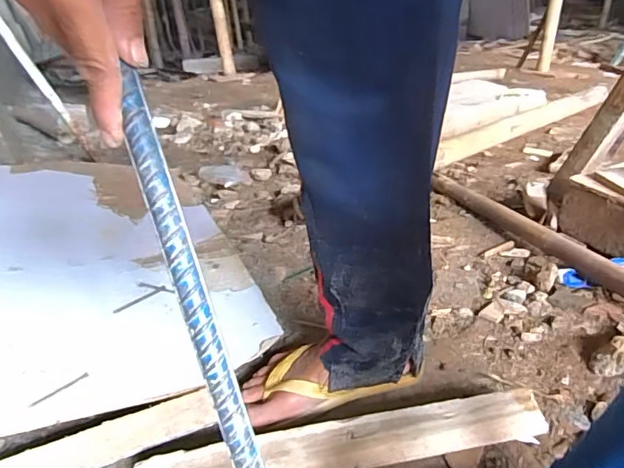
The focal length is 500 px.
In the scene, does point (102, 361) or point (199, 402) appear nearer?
point (199, 402)

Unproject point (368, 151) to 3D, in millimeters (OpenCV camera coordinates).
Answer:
(49, -67, 420)

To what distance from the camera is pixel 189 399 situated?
587 millimetres

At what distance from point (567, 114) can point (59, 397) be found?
5.302 ft

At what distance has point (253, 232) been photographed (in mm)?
1119

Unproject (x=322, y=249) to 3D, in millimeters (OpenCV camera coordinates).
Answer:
(12, 17, 495)

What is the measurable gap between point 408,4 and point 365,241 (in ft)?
0.63

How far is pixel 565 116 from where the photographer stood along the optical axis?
1.57 meters

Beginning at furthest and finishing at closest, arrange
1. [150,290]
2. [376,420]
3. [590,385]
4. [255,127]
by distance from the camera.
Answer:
[255,127]
[150,290]
[590,385]
[376,420]

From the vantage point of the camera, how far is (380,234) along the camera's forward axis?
45.5 centimetres

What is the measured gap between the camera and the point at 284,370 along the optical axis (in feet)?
1.98

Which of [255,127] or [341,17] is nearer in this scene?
[341,17]

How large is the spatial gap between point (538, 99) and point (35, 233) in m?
1.46

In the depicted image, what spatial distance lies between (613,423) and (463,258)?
26.89 inches

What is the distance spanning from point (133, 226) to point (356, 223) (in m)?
0.83

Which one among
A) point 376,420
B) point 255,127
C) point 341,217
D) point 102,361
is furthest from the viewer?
point 255,127

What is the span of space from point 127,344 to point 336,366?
0.34 m

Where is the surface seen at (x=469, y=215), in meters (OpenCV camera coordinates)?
(0.338, -0.039, 1.044)

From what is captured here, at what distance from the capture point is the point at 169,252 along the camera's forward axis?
0.34 m

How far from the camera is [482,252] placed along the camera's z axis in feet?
2.97

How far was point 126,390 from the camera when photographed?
65.5 centimetres

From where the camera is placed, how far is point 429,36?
40.8cm

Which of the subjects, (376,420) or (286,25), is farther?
(376,420)
